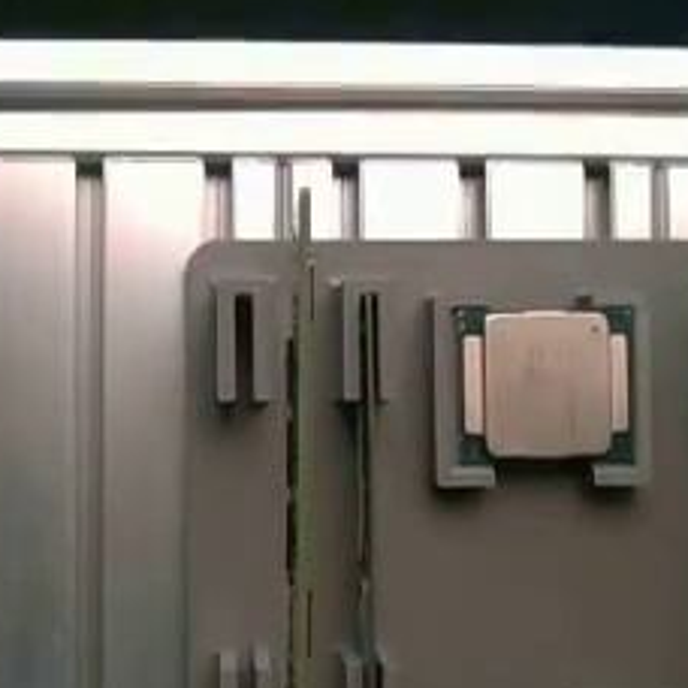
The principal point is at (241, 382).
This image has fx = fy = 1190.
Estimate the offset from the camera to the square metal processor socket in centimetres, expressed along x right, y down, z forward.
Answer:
9.1, -0.6, 34.9
